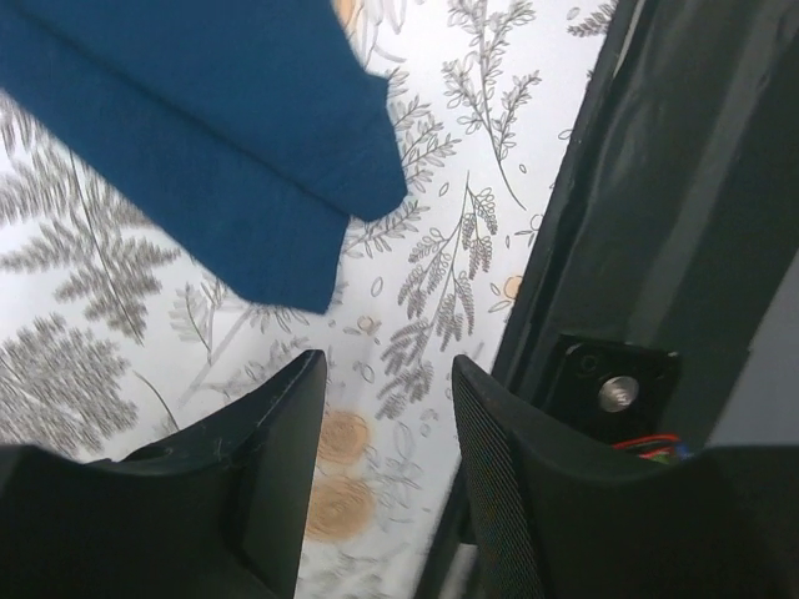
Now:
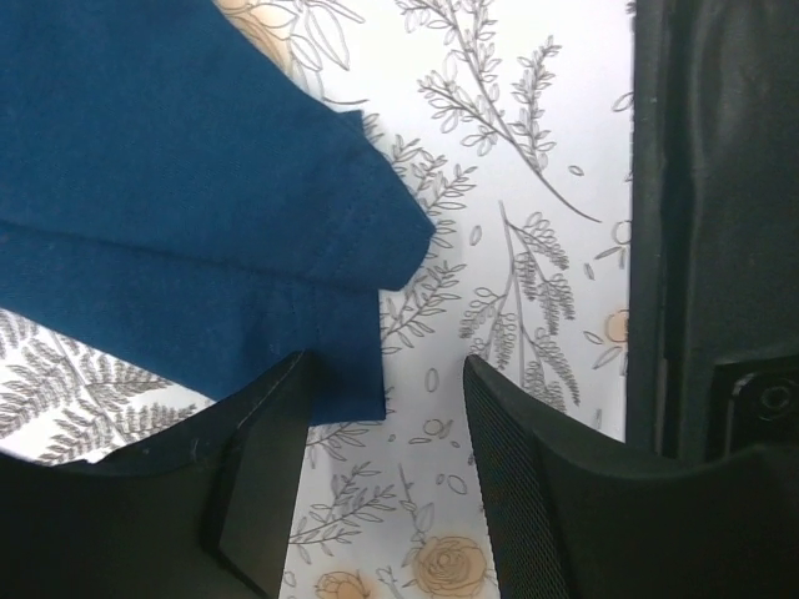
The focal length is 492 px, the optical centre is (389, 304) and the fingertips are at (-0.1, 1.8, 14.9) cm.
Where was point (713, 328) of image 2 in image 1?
[567, 309]
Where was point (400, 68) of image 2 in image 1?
[434, 48]
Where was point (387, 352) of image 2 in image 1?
[352, 256]
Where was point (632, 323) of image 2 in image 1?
[521, 288]
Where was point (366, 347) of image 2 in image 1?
[327, 256]
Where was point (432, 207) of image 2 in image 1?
[421, 158]
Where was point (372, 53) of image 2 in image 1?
[420, 28]
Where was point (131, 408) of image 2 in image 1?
[120, 238]
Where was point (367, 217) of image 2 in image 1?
[370, 165]
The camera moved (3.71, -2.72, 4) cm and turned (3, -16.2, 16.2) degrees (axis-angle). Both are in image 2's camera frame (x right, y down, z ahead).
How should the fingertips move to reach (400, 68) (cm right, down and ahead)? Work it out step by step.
In image 1: (434, 48)
Lens distortion: small
Without the rotation = (434, 48) rotated by (-3, 16.2, -16.2) degrees = (503, 47)
Parallax in x = 503 - 400 = 103 px
Pixels from centre = 503 - 389 = 114 px
Depth = (focal length × move right - pixels from centre × move ahead) / parallax = (492 × 3.71 - 114 × 4) / 103 = (1825.32 - 456) / 103 = 1369.32 / 103 = 13.3 cm
Right of the camera = (x - centre x) × depth / focal length = (400 - 389) × 13.3 / 492 = 0.3 cm
Down from the camera = (y - centre y) × depth / focal length = (68 - 304) × 13.3 / 492 = -6.4 cm
Offset = (right, down, depth) - fingertips = (0.3, -6.4, 13.3) - (-0.1, 1.8, 14.9) = (0.4, -8.2, -1.6) cm
Between the fingers? no
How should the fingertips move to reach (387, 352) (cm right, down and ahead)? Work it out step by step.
In image 1: (352, 256)
Lens distortion: small
Without the rotation = (352, 256) rotated by (-3, 16.2, -16.2) degrees = (482, 274)
Parallax in x = 482 - 387 = 95 px
Pixels from centre = 482 - 389 = 93 px
Depth = (focal length × move right - pixels from centre × move ahead) / parallax = (492 × 3.71 - 93 × 4) / 95 = (1825.32 - 372) / 95 = 1453.32 / 95 = 15.3 cm
Right of the camera = (x - centre x) × depth / focal length = (387 - 389) × 15.3 / 492 = -0.1 cm
Down from the camera = (y - centre y) × depth / focal length = (352 - 304) × 15.3 / 492 = 1.5 cm
Offset = (right, down, depth) - fingertips = (-0.1, 1.5, 15.3) - (-0.1, 1.8, 14.9) = (0.0, -0.3, 0.4) cm
Between the fingers? maybe
